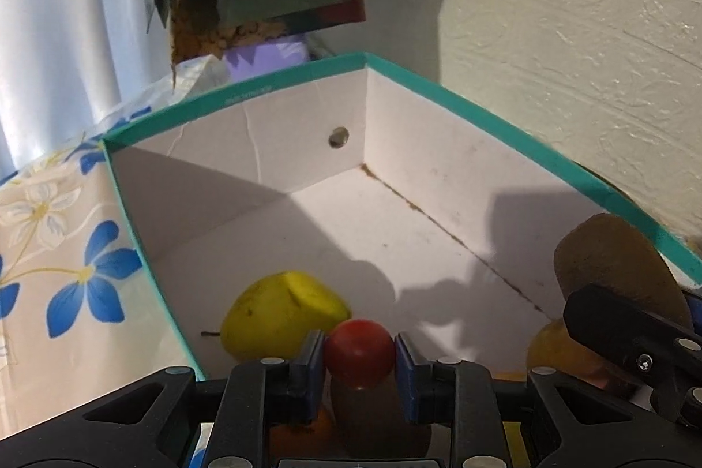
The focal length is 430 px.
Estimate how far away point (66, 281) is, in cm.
28.0
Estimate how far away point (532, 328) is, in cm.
27.0
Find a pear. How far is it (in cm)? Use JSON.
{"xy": [280, 309], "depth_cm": 20.6}
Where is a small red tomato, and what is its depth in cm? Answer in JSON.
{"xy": [360, 347], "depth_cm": 13.4}
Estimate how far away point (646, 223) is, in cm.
19.1
